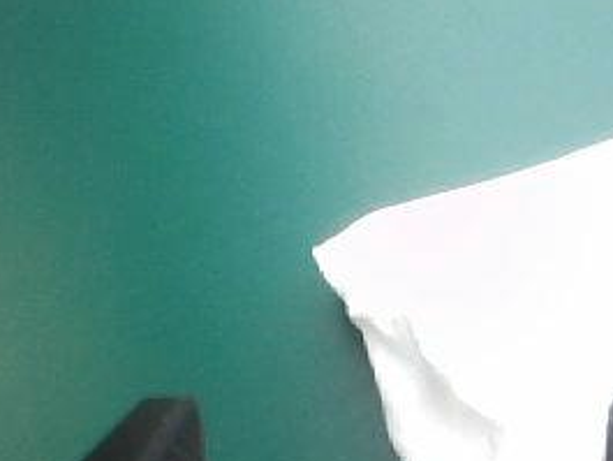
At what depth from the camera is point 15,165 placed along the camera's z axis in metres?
0.52

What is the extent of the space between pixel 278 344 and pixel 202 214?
0.226 feet

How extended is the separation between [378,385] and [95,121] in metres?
0.18

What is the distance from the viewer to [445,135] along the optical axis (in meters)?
0.49

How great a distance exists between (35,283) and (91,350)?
0.04 m

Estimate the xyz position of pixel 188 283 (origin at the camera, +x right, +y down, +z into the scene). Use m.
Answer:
(-0.049, 0.022, 0.484)

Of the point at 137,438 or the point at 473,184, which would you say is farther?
the point at 473,184

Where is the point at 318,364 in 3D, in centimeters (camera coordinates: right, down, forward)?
(0.5, 5.3, 46.0)

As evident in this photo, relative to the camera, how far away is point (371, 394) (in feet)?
1.48

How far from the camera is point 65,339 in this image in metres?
0.49

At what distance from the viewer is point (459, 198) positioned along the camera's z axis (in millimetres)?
471

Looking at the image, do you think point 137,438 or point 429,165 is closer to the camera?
point 137,438

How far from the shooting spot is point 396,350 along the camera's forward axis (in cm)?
43.3

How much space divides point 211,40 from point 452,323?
182 mm

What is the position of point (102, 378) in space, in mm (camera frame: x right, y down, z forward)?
(-82, 60, 476)

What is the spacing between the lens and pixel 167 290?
1.591 feet

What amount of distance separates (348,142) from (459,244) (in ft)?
0.23

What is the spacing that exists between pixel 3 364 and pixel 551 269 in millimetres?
228

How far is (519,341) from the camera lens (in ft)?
1.39

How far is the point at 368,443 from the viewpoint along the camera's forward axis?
0.44 metres

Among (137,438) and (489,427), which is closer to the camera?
(137,438)
